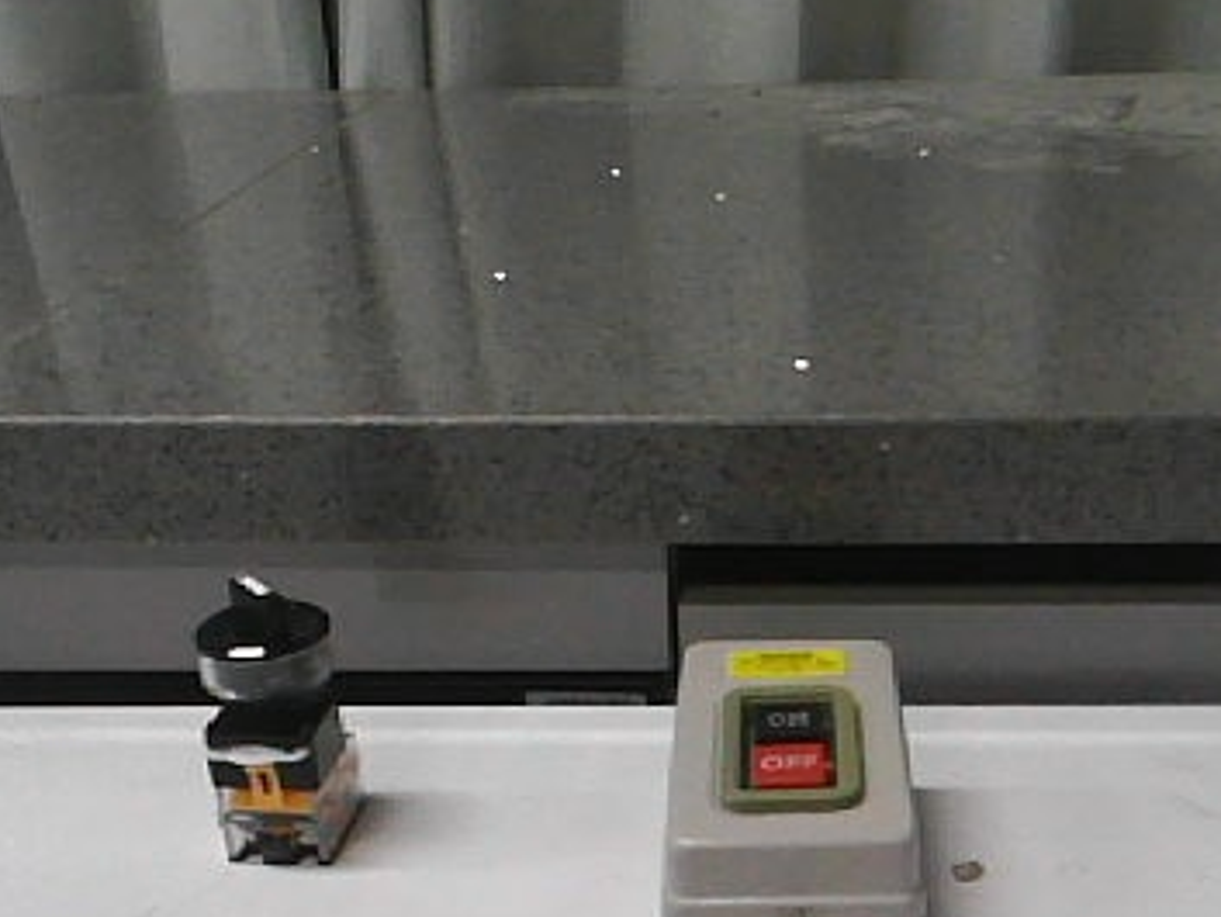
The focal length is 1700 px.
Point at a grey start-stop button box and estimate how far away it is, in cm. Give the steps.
Position in the image: (793, 897)
Opposite edges: (669, 827), (914, 827)
Size in the image = 914 - 669 = 245 px
Actual size ≈ 5.4 cm
Distance from the camera = focal length × actual size / size in the image = 1700 × 5.4 / 245 = 37.5 cm
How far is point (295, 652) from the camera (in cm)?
43.2
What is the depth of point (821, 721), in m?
0.41
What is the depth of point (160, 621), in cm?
53.3
